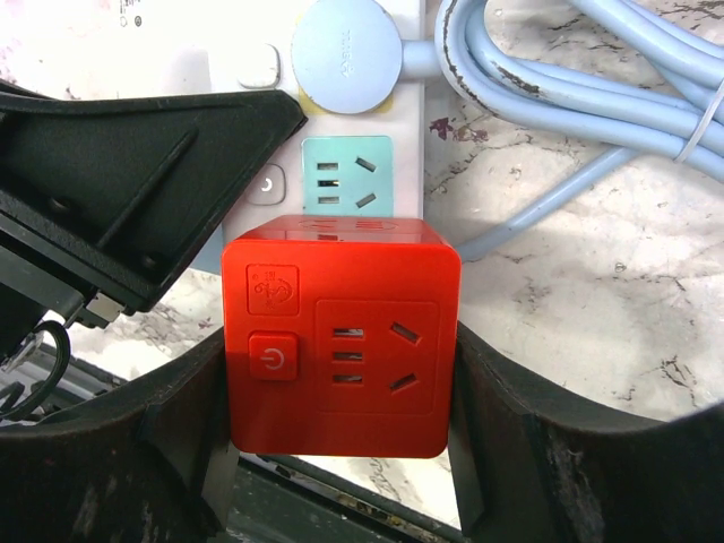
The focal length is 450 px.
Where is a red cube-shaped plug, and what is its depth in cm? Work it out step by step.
Pixel: (341, 304)
Edges: (226, 333), (455, 339)
Size in the image = sqrt((455 - 226)**2 + (339 - 333)**2) = 229 px
Actual size ~ 5.7 cm
Depth = focal length * actual size / size in the image = 450 * 5.7 / 229 = 11.2 cm
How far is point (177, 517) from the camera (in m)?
0.086
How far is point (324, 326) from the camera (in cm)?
10.8
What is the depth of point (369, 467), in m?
0.261
